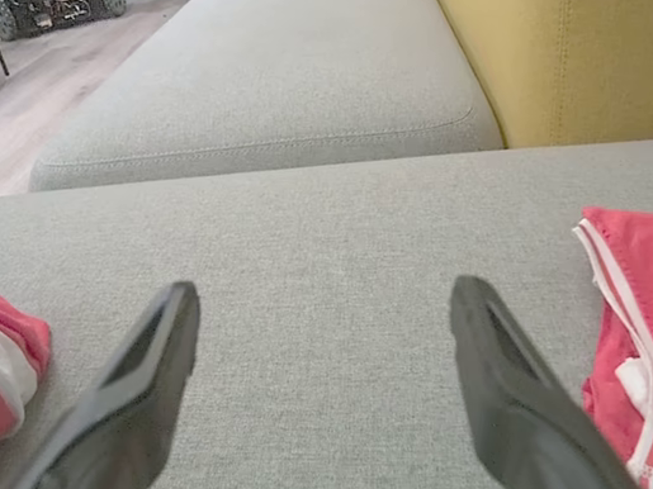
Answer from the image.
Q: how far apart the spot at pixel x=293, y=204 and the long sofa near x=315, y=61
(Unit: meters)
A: The distance is about 0.405 meters.
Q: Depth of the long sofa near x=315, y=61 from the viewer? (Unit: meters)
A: It's about 0.801 meters away.
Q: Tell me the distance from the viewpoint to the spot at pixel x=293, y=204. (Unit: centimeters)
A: Maybe 45.3 centimeters.
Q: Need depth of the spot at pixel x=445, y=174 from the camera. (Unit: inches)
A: The spot at pixel x=445, y=174 sits about 18.5 inches away.
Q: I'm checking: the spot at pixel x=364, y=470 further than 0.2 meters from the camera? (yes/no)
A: Yes.
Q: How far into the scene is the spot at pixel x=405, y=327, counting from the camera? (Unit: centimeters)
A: It's 31.8 centimeters away.
